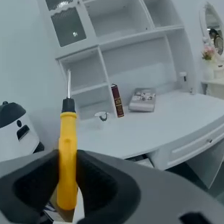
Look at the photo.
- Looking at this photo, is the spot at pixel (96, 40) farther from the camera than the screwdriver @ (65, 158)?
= yep
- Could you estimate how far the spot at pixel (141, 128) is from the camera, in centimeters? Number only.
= 63
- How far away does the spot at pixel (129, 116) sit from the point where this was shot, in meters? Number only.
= 0.79
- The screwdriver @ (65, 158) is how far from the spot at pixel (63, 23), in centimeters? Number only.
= 78
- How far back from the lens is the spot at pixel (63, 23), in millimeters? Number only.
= 516
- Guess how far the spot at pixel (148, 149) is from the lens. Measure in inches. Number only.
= 19
